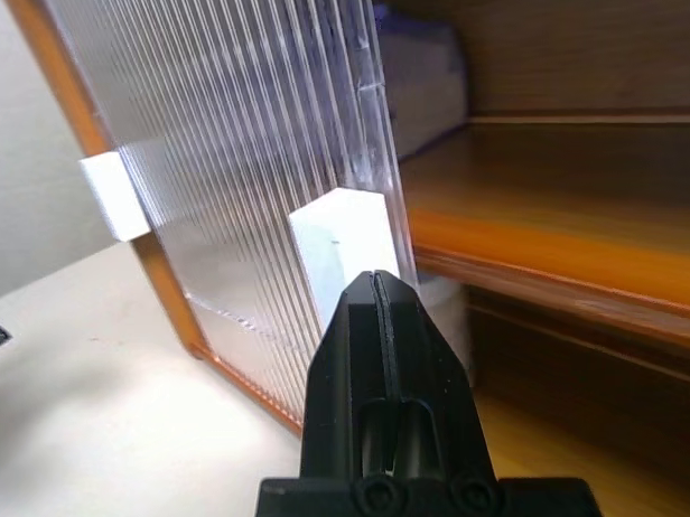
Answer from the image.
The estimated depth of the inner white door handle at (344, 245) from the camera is 4.3 in.
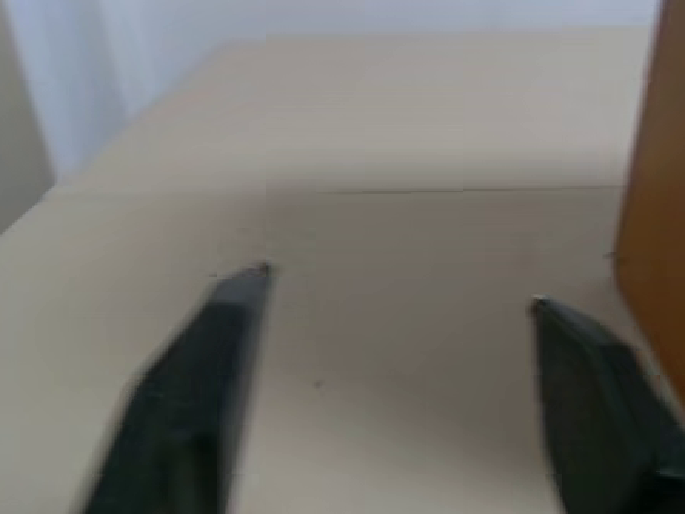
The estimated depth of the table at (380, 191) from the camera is 13.3 in.
